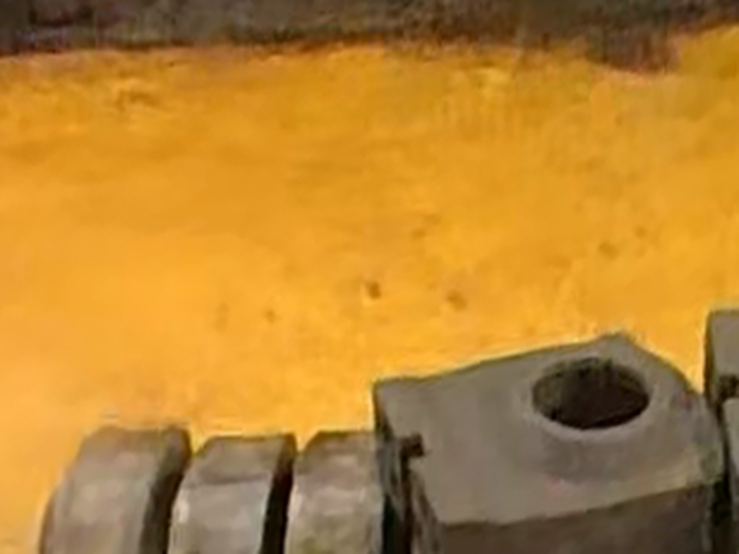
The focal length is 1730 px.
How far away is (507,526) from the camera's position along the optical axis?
96.9cm

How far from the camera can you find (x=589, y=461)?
3.238 ft

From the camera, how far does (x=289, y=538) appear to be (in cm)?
108.5

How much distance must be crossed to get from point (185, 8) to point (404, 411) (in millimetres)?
1543

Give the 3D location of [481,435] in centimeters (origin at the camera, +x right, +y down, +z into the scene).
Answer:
(6.4, 9.1, 99.6)

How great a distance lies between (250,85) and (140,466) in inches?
39.22

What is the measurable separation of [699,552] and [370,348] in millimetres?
687

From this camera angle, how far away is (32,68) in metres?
2.19

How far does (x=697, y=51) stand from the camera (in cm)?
210.5

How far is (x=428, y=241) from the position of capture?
172.5 cm

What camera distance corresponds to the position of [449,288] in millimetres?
1669

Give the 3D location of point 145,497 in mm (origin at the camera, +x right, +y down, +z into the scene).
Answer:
(-147, 146, 1155)

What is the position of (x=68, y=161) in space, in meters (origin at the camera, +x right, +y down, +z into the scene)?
(-0.330, -0.126, 1.967)

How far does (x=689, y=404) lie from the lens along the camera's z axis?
1006 mm

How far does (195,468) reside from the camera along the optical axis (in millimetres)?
1147

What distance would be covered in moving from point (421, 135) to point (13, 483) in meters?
0.53

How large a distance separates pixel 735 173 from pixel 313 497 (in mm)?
760
